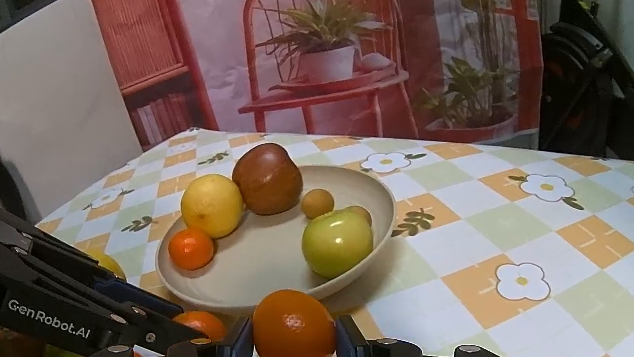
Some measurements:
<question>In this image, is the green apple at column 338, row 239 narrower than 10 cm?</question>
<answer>Yes</answer>
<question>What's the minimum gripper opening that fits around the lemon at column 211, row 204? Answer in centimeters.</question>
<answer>That'd be about 5.4 cm.</answer>
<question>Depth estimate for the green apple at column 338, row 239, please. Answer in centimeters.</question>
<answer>That's 23.8 cm.</answer>
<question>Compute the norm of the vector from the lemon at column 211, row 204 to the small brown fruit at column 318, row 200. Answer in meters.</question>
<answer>My estimate is 0.089 m.</answer>
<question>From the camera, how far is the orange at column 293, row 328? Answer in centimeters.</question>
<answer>It's 13.7 cm away.</answer>
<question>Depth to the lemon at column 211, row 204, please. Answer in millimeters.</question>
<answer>I'd say 306 mm.</answer>
